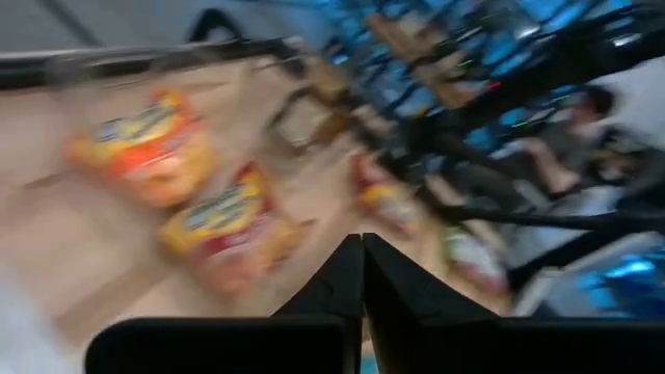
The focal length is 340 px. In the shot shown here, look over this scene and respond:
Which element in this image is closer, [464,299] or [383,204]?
[464,299]

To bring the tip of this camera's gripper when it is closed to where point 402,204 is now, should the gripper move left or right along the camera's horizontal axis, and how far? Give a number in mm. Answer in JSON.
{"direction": "right", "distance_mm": 106}

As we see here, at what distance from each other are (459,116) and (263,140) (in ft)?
1.180

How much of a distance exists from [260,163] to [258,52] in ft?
1.036

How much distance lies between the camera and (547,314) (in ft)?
2.472

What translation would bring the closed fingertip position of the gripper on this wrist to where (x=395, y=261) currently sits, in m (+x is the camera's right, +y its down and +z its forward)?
(0.005, -0.001, -0.026)

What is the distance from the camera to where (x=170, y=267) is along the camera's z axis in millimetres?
305

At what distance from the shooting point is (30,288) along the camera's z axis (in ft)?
0.767

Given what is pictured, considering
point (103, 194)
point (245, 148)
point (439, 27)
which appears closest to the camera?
point (103, 194)

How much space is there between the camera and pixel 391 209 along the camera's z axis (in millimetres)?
557

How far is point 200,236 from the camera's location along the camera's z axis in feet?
0.974

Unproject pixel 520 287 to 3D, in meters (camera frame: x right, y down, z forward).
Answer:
(0.399, 0.209, 0.720)

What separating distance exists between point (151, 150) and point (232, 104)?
221 millimetres

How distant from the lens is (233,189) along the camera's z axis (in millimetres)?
346

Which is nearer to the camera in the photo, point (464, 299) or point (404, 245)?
point (464, 299)

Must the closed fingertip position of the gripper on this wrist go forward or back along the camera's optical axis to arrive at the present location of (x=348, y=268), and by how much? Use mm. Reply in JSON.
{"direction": "back", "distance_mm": 31}

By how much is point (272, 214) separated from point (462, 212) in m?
0.512

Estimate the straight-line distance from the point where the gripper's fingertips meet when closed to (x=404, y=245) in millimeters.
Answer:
485

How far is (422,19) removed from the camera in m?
2.351

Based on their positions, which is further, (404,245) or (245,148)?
(404,245)

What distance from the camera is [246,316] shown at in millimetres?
323

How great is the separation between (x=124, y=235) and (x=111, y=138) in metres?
0.087

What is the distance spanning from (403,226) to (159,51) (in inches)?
18.10

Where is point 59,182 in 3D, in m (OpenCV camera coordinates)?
(-0.238, -0.007, 0.288)

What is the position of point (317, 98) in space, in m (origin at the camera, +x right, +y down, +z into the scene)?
(-0.023, -0.121, 0.442)

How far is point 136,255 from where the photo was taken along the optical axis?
292 mm

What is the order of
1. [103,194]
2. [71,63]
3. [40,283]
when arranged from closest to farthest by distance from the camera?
[40,283]
[103,194]
[71,63]
